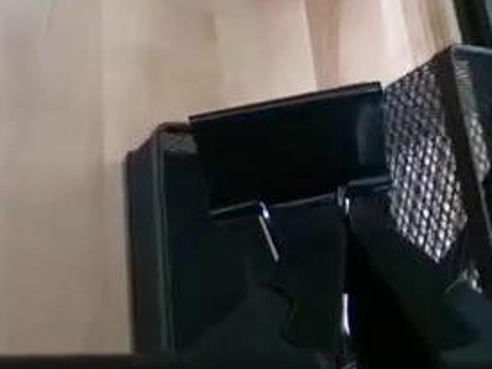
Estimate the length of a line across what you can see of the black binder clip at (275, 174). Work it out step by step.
Physical size: about 3.4 cm
Edge pixels: (210, 187), (384, 153)
Apparent size = sqrt((384 - 210)^2 + (187 - 153)^2) = 177 px
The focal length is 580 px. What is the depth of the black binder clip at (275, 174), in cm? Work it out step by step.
Distance from the camera = focal length * physical size / apparent size = 580 * 3.4 / 177 = 11.1 cm
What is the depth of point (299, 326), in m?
0.063
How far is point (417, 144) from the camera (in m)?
0.147
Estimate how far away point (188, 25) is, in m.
0.215
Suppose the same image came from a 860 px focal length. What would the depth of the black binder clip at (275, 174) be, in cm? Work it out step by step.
Distance from the camera = focal length * physical size / apparent size = 860 * 3.4 / 177 = 16.5 cm
